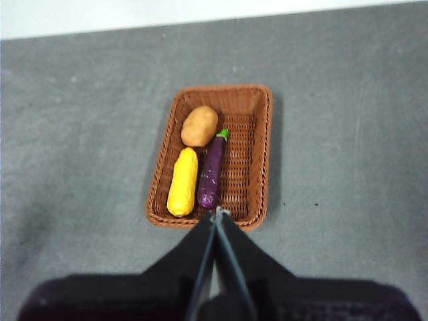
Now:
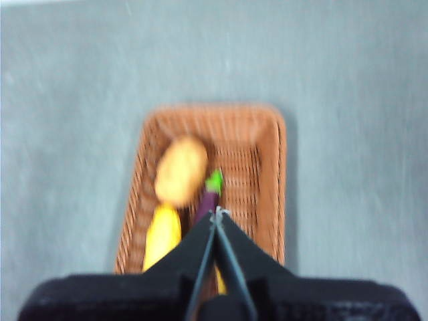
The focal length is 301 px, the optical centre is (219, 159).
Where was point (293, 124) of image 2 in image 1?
[279, 101]
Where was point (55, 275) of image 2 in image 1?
[104, 201]
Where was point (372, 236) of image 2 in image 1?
[334, 168]
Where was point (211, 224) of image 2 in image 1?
on the gripper
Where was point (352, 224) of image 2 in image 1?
[320, 161]
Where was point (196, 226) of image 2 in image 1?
on the gripper
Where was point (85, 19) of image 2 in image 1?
[132, 42]
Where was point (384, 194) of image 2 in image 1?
[343, 142]
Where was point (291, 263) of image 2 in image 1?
[275, 186]
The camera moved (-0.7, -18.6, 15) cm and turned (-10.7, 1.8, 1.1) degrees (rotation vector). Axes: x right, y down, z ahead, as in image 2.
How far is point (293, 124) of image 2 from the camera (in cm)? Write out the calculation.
Same point in image 1: (279, 101)
Lens distortion: small
Without the rotation = (279, 101) rotated by (10.7, -1.8, -1.1) degrees = (271, 39)
Shift in y = 39 - 124 = -85 px
Pixels from centre = 39 - 159 = -120 px
Depth = (focal length × move down - pixels from centre × move ahead) / shift = (301 × (-18.6) - (-120) × 15) / (-85) = (-5598.6 - (-1800)) / (-85) = -3798.6 / (-85) = 44.7 cm
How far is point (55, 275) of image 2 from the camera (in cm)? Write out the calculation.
Same point in image 1: (104, 201)
Lens distortion: small
Without the rotation = (104, 201) rotated by (10.7, -1.8, -1.1) degrees = (94, 147)
Shift in y = 147 - 275 = -128 px
Pixels from centre = 147 - 159 = -12 px
Depth = (focal length × move down - pixels from centre × move ahead) / shift = (301 × (-18.6) - (-12) × 15) / (-128) = (-5598.6 - (-180)) / (-128) = -5418.6 / (-128) = 42.3 cm
